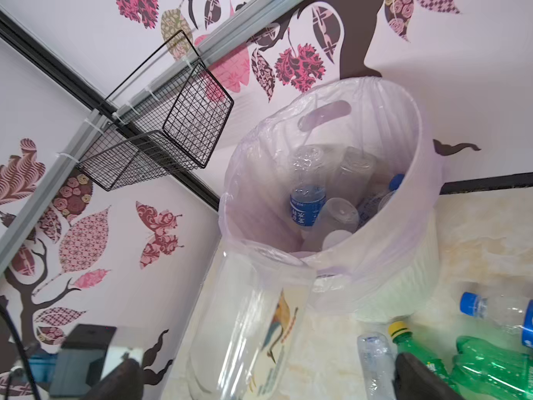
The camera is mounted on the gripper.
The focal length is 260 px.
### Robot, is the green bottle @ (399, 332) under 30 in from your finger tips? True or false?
True

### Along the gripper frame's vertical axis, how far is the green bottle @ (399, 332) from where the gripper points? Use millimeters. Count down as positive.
238

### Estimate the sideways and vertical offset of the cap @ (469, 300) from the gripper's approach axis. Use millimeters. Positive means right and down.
(297, 178)

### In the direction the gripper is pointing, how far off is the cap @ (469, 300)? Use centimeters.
22.2

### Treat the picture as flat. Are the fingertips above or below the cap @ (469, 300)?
Below

